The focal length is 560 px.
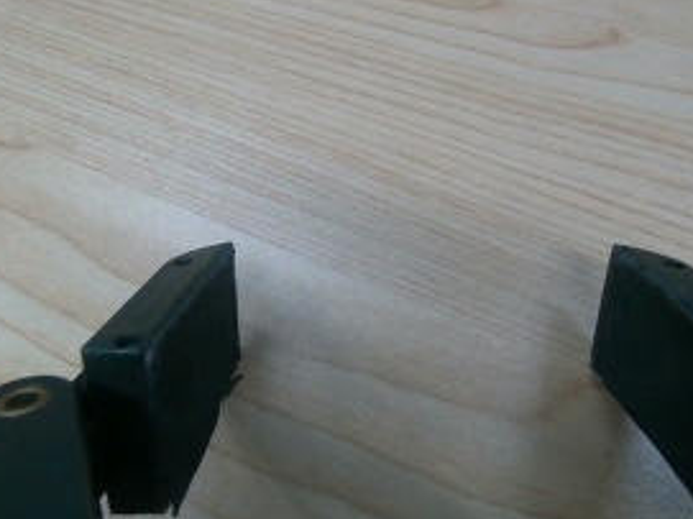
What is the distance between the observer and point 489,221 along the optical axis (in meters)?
0.119

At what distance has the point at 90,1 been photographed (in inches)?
6.21

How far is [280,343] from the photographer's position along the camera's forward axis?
0.353ft

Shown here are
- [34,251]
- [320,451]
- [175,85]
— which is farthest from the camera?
[175,85]

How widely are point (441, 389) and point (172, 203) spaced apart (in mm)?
70

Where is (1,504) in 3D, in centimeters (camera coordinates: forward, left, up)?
(4.9, 3.0, -2.2)

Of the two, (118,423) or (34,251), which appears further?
(34,251)

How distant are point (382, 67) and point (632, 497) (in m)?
0.109

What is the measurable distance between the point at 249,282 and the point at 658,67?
0.115m

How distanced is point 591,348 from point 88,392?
0.086 m

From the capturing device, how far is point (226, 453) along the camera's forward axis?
0.323 ft

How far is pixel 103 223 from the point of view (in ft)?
0.400

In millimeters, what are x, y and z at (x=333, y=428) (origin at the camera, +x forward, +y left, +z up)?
(100, 2, -30)

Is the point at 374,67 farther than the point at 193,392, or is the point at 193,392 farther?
the point at 374,67

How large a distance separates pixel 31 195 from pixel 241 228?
49mm

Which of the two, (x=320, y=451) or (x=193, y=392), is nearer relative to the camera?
(x=193, y=392)

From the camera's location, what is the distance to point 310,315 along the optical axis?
110mm

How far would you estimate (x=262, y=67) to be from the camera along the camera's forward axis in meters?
0.143

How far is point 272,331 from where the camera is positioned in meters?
0.109

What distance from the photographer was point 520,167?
4.93 inches

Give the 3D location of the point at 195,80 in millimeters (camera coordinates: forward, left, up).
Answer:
(142, 38, 45)

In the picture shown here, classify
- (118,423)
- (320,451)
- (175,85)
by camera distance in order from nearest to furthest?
(118,423)
(320,451)
(175,85)

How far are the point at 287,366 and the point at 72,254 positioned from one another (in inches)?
2.09
